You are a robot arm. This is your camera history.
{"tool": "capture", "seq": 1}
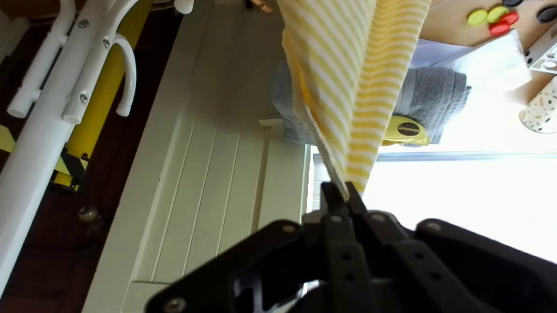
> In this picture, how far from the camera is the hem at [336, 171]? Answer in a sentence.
The depth is 16 centimetres.
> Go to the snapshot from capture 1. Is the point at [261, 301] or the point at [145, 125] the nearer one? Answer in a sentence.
The point at [261, 301] is nearer the lens.
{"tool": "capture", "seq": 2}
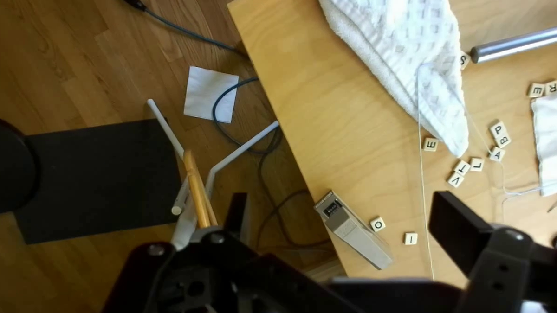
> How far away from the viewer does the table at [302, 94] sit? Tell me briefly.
44 centimetres from the camera.
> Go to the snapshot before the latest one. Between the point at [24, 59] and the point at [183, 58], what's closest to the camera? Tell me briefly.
the point at [183, 58]
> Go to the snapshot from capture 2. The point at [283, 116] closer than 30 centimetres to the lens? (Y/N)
N
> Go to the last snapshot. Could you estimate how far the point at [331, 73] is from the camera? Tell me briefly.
Estimated at 44 centimetres.
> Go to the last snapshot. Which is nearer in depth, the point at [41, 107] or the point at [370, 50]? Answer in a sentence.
That's the point at [370, 50].
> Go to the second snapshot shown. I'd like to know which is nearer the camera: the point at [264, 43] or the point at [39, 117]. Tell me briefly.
Closer: the point at [264, 43]
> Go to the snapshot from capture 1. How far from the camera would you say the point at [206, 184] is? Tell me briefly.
Depth: 110 centimetres.
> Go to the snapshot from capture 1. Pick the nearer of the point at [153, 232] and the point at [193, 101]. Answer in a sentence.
The point at [153, 232] is nearer.
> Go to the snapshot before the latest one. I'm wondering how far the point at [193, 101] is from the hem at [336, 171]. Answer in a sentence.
The distance is about 123 centimetres.
